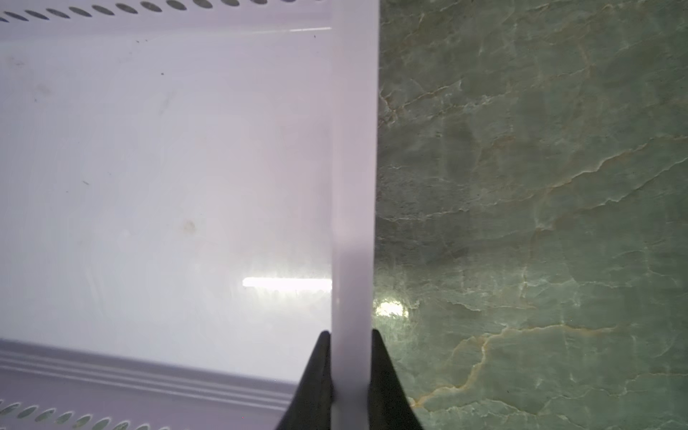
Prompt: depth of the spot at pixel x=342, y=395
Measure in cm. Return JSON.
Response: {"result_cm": 7.0}

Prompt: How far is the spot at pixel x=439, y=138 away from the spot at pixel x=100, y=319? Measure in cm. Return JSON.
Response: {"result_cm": 25.3}

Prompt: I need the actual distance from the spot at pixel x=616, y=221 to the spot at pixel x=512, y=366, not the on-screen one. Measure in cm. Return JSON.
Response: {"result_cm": 10.6}

